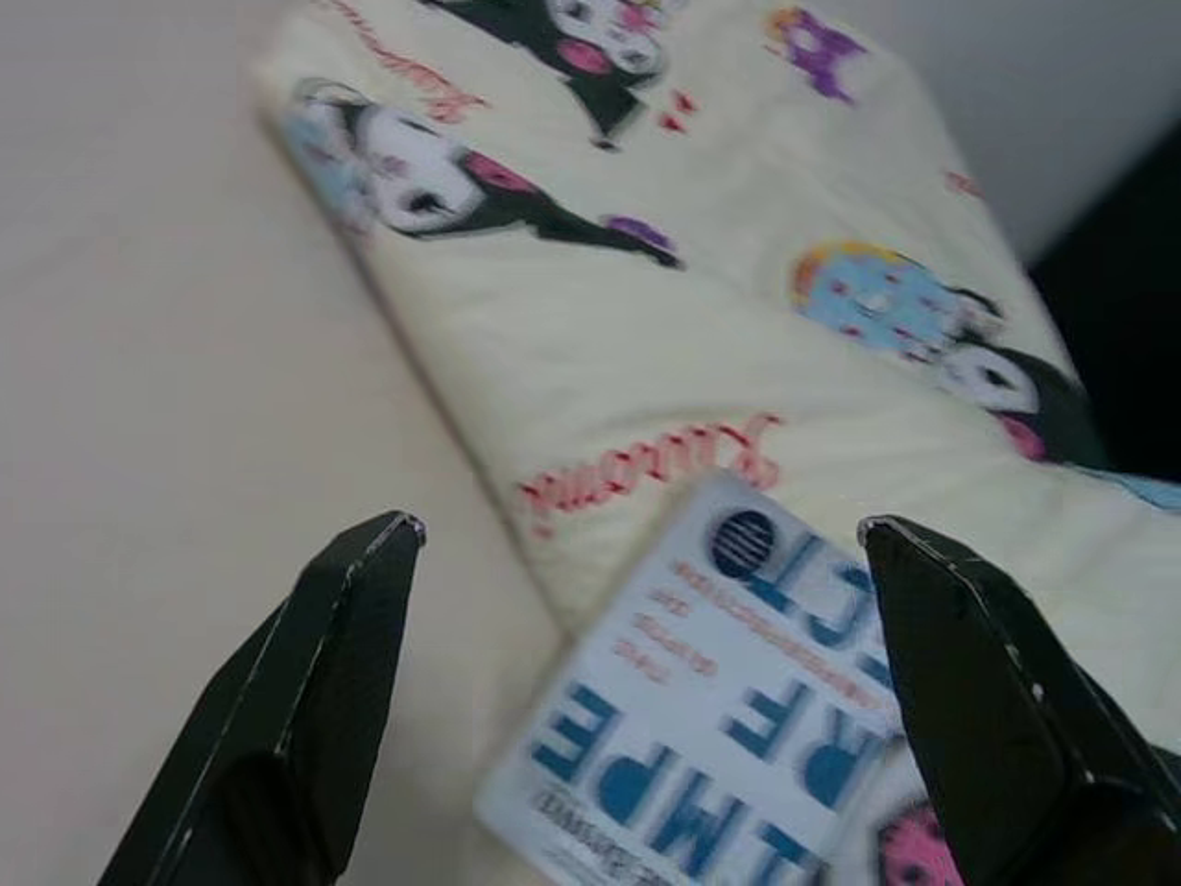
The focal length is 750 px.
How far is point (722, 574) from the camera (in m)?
0.353
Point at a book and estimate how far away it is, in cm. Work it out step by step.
Pixel: (720, 739)
Endpoints: (587, 634), (845, 821)
Size in pixels = sqrt((845 - 587)^2 + (821 - 634)^2) = 319 px
Real size ≈ 13.9 cm
Depth = focal length * real size / size in pixels = 750 * 13.9 / 319 = 32.7 cm
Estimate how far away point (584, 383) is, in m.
0.397
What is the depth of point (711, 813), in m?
0.331
